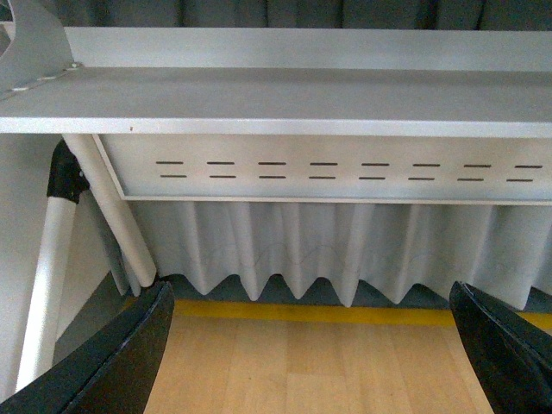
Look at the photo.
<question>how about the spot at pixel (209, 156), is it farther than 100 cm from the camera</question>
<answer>No.</answer>
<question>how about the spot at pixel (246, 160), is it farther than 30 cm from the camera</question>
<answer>Yes.</answer>
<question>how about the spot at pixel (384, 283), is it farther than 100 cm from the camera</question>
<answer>No.</answer>
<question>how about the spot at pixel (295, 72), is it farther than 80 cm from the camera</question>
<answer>No.</answer>
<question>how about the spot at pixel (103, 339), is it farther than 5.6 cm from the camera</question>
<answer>Yes.</answer>
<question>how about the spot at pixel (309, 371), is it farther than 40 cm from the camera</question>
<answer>Yes.</answer>
